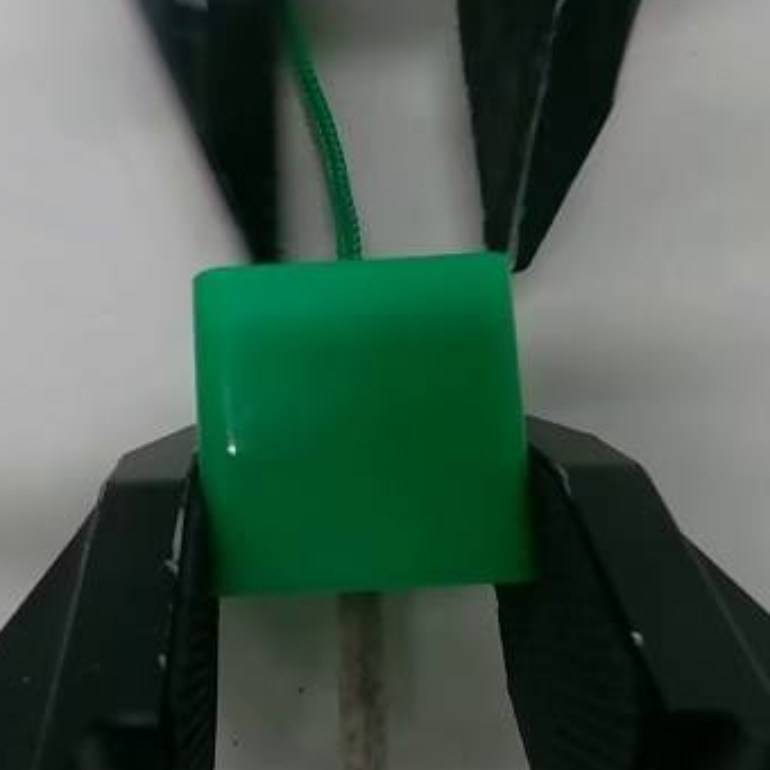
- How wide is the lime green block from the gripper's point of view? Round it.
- 1 in
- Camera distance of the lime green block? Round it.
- 3 in
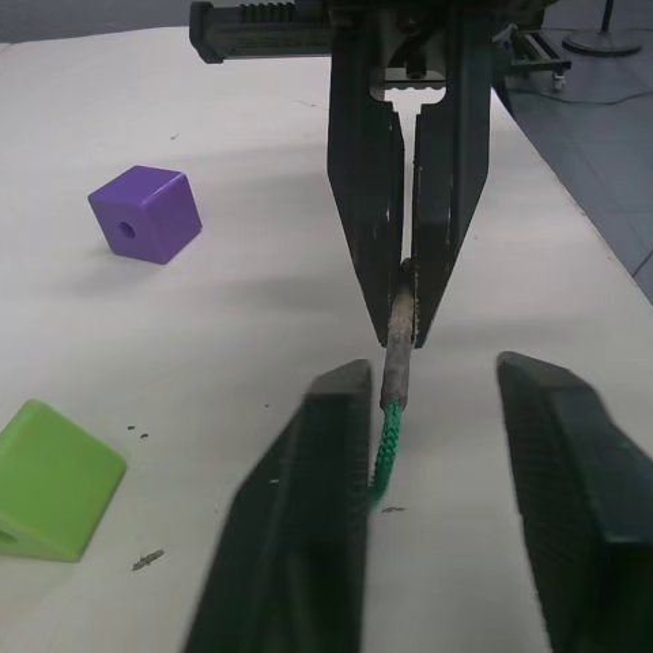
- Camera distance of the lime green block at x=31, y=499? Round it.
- 5 in
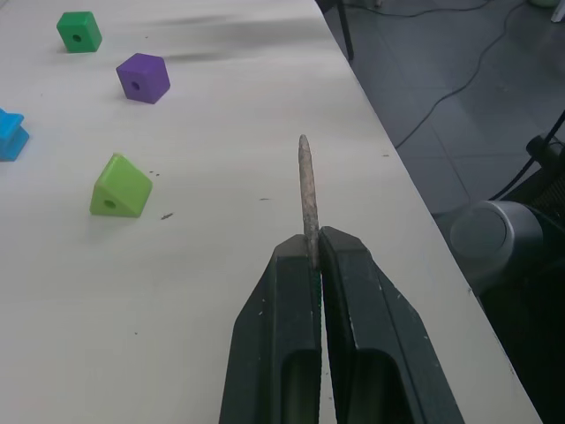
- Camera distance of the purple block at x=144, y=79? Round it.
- 11 in
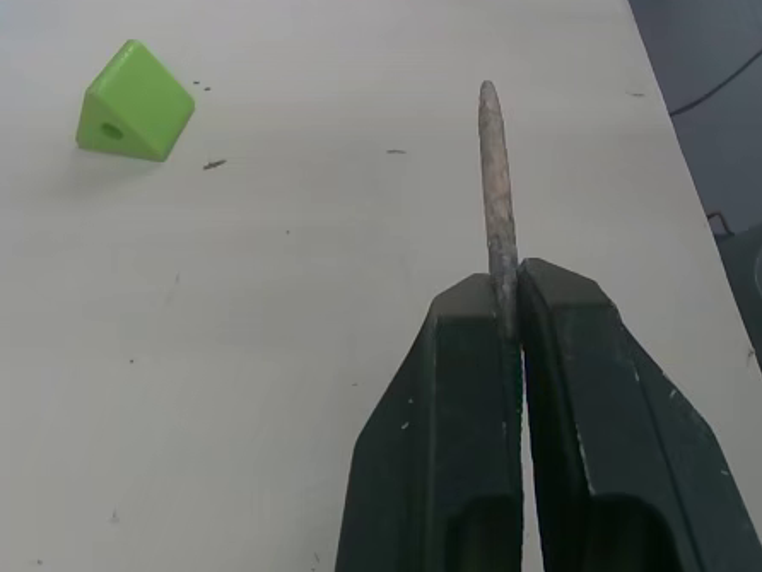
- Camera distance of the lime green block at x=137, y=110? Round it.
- 9 in
